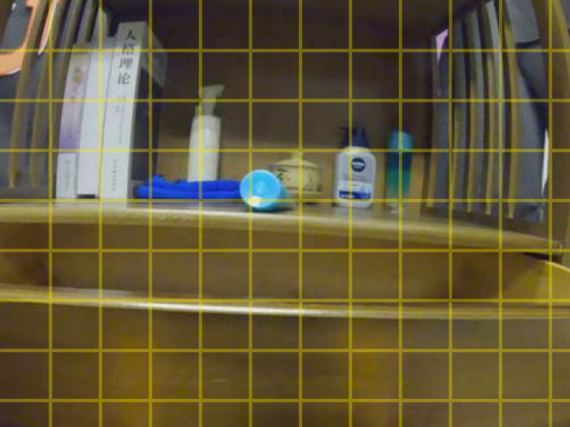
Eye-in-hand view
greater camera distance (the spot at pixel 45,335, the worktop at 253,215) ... the worktop at 253,215
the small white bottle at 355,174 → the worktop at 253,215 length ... 36 centimetres
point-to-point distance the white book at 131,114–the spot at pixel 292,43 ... 32 centimetres
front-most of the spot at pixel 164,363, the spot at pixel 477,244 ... the spot at pixel 164,363
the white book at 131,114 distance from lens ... 48 centimetres
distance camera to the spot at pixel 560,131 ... 33 centimetres
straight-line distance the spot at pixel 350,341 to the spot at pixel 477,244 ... 23 centimetres
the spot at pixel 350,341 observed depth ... 13 centimetres
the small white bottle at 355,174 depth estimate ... 63 centimetres
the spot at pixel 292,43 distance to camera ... 65 centimetres
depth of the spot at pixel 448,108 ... 60 centimetres
